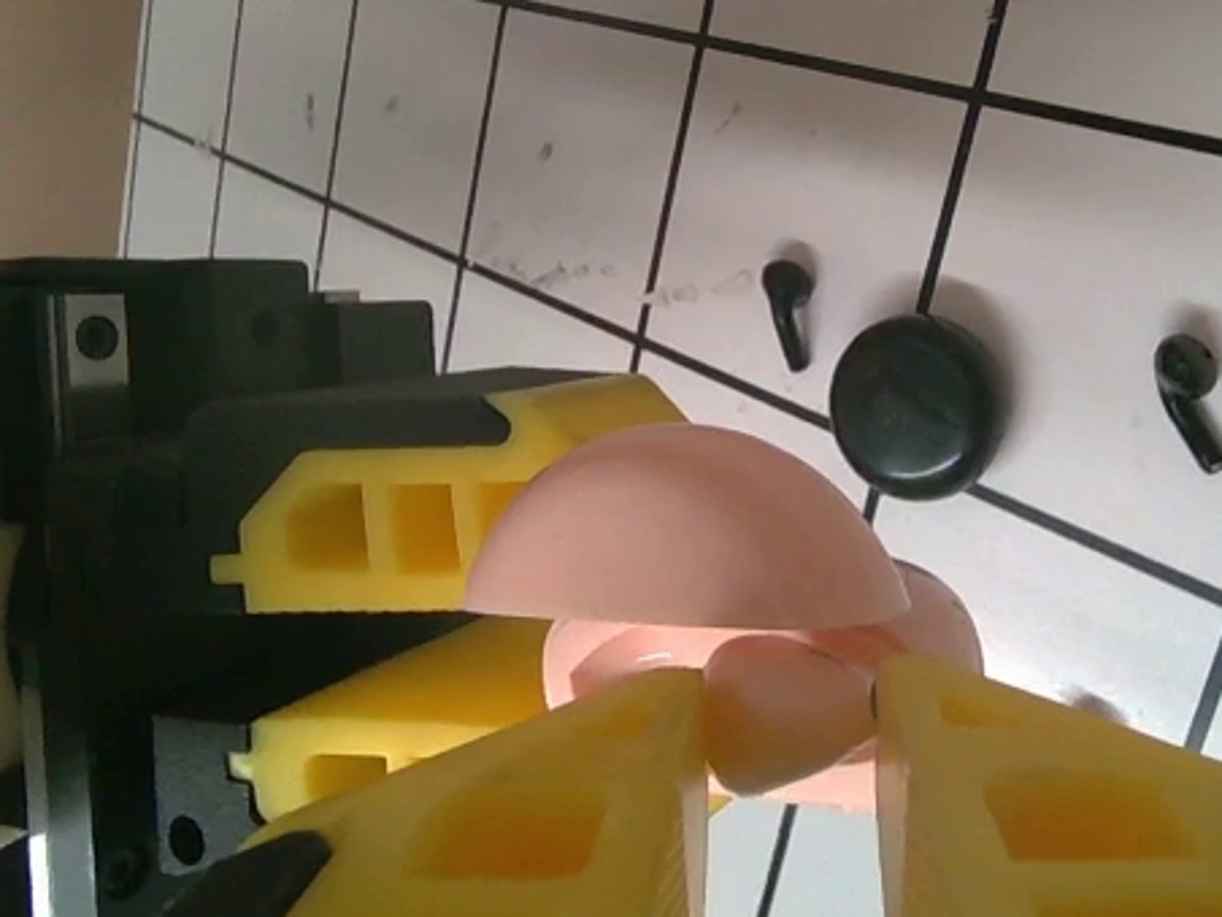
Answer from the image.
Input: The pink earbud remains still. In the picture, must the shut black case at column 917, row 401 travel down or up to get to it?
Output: down
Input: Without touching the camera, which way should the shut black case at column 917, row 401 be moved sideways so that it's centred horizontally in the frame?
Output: left
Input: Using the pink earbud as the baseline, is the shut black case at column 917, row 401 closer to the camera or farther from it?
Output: farther
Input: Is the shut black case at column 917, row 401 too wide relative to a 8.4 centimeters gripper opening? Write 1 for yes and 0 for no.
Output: 0
